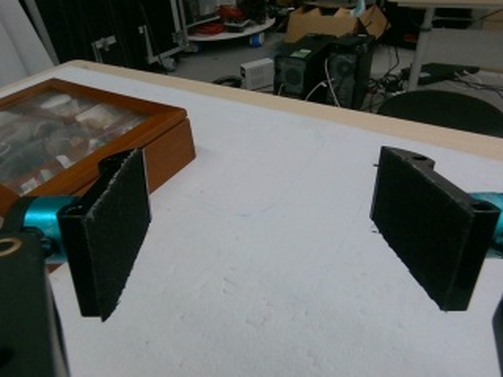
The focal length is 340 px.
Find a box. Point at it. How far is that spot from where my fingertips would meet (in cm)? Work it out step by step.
Where the fingertips would meet: pixel (260, 208), depth: about 11.2 cm
Box: pixel (316, 19), depth: about 238.2 cm
Ahead = object depth - fingertip depth = 238.2 - 11.2 = 227.0 cm
Right of the fingertips: about 57.1 cm
Down from the fingertips: about -118.7 cm
Distance = sqrt(ahead^2 + right^2 + down^2) = sqrt(227.0^2 + 57.1^2 + (-118.7)^2) = 262.4 cm
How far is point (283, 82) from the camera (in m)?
1.661
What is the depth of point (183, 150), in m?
0.377
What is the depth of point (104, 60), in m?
2.076
